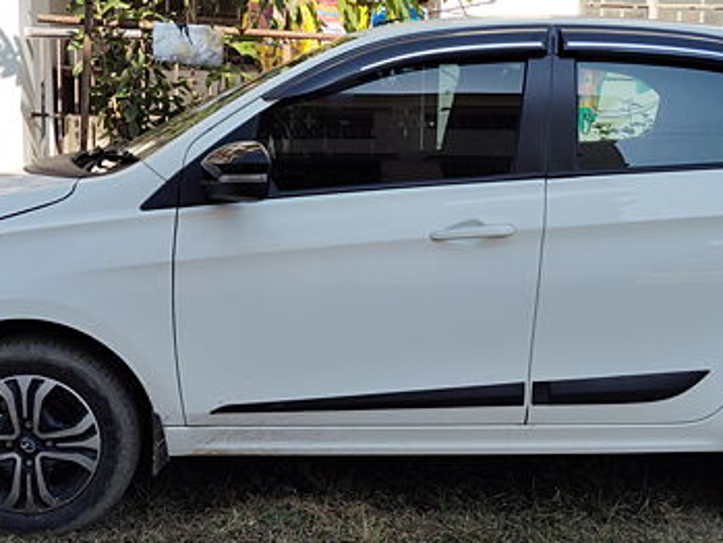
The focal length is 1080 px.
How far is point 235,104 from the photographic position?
12.0 ft

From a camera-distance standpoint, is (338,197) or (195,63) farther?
(195,63)

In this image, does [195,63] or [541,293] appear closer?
[541,293]

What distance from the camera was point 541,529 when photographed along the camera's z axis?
12.5 feet

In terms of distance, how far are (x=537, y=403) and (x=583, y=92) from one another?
41.3 inches

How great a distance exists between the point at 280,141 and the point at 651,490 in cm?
195

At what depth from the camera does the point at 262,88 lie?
12.1 ft

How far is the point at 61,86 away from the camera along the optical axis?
874 centimetres

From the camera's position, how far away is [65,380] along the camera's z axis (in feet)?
11.7

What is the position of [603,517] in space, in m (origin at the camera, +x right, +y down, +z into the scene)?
(0.87, 0.88, 3.91)

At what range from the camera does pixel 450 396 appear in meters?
3.56

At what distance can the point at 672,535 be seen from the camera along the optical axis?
12.4 feet

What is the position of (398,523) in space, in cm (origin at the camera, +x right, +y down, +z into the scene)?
(13, 88, 384)

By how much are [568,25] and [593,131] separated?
391 mm

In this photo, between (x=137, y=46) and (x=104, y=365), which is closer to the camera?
(x=104, y=365)

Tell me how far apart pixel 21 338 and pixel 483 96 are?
173cm

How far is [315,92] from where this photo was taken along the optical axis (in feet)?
11.9

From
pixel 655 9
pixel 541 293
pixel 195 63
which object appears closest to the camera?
pixel 541 293

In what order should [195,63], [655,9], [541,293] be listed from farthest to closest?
[655,9]
[195,63]
[541,293]

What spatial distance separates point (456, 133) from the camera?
3598mm

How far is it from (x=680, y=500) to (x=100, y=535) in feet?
6.91

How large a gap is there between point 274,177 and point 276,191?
0.05m

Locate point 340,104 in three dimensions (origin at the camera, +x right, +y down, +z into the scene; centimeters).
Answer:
(-7, -56, 364)
